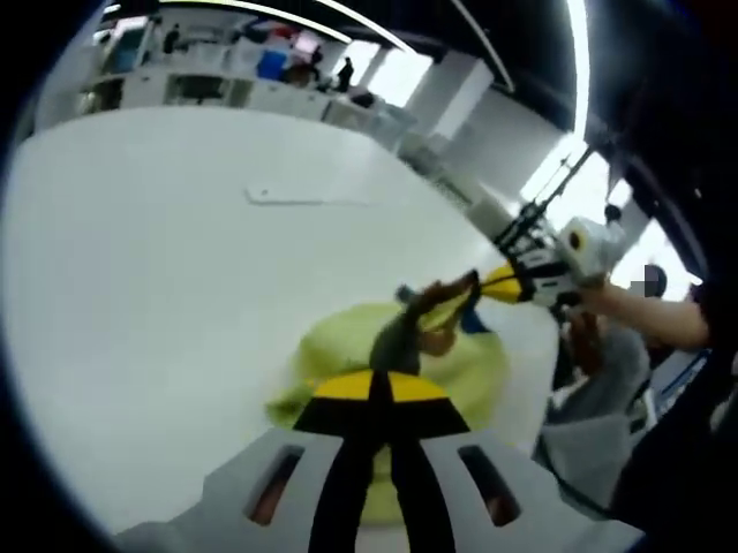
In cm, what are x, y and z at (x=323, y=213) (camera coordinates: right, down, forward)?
(-9.6, -9.8, 41.4)

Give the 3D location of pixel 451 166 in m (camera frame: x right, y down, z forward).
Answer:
(1.605, -2.268, 4.896)

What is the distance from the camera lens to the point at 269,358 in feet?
0.663

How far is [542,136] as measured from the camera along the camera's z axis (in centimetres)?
344.9

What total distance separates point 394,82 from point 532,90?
341.4 cm

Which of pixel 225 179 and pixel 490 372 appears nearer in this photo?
pixel 490 372

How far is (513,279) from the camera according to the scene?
0.269 m

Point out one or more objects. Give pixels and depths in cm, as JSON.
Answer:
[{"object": "garment", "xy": [460, 356], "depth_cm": 24.8}, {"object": "white table", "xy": [173, 265], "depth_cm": 20.1}]

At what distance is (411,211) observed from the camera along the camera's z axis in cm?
62.3

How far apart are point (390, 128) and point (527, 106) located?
11.987 feet

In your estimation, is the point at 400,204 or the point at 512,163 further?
the point at 512,163

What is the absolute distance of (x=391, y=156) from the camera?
0.990 metres

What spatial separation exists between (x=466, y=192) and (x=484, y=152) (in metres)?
0.985

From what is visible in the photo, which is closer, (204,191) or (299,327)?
(299,327)

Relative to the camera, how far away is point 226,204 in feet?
1.005

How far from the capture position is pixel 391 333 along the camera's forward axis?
0.450 feet

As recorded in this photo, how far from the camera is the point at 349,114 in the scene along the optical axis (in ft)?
7.123

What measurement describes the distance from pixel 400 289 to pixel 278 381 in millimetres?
222
